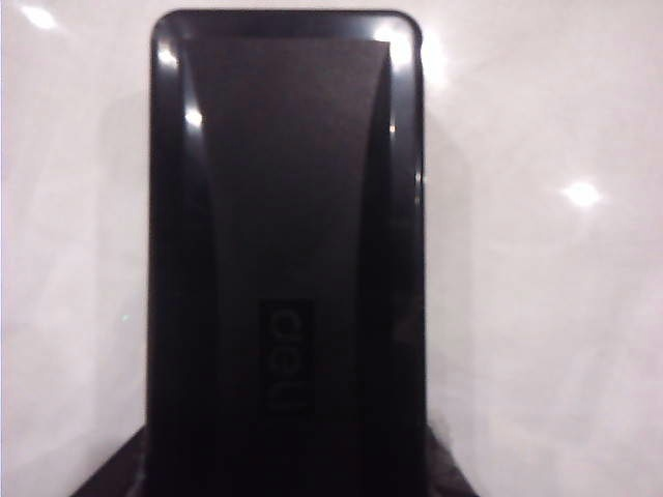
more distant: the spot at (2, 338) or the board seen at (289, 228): the spot at (2, 338)
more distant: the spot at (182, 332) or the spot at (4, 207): the spot at (4, 207)
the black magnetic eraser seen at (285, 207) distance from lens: 81 mm
